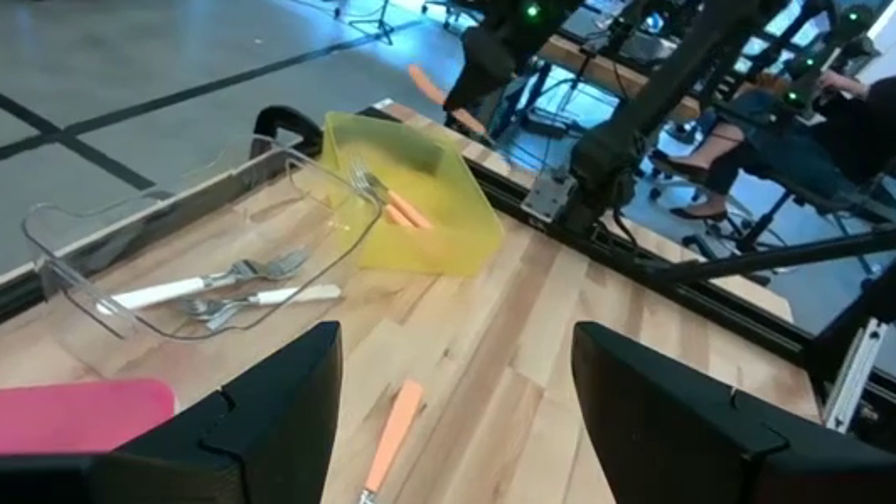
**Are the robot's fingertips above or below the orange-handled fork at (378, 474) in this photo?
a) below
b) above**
b)

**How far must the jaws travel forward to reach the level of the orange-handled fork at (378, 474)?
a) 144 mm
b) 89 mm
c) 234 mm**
c)

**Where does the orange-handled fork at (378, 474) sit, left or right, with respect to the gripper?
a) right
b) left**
b)

